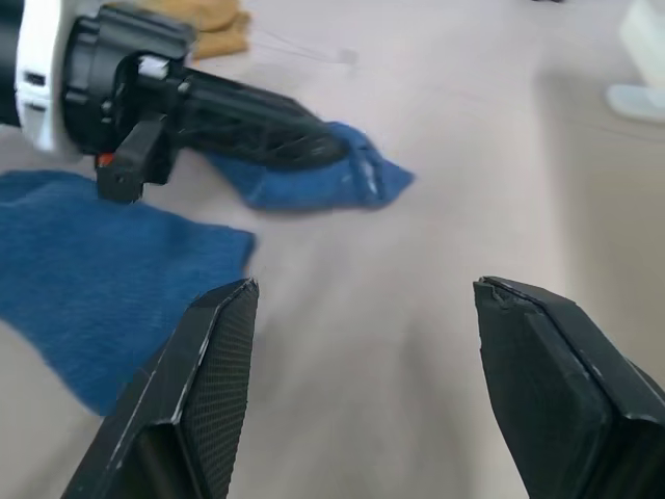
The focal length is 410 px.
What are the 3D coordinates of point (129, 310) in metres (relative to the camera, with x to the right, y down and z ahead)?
(-0.075, 0.023, 0.154)

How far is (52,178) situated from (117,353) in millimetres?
112

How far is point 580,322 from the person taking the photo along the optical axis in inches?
2.76

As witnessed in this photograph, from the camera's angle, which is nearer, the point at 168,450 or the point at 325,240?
the point at 168,450

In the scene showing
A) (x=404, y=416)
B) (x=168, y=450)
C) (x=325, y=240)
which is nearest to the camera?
(x=168, y=450)

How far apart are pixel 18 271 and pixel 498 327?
17.9 centimetres

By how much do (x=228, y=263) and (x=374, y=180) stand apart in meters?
0.083

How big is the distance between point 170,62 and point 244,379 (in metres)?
0.121

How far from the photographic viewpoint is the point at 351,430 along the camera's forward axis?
132 mm

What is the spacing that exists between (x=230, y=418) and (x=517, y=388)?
54 millimetres

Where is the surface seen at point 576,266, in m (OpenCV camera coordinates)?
(0.117, 0.007, 0.191)

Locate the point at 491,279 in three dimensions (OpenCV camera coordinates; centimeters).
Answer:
(3.8, 0.7, 9.5)

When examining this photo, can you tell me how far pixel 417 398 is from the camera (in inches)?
5.53

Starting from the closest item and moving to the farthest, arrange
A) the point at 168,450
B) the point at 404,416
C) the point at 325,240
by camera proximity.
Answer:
the point at 168,450
the point at 404,416
the point at 325,240

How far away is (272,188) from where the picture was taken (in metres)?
0.203

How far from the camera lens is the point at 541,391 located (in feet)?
0.222

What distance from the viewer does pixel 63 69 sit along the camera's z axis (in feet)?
0.441

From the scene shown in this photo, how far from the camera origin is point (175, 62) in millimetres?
150

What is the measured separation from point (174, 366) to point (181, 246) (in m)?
0.122

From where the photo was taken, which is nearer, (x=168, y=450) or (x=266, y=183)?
(x=168, y=450)

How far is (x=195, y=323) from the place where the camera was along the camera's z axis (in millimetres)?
73

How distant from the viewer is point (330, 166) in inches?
7.83
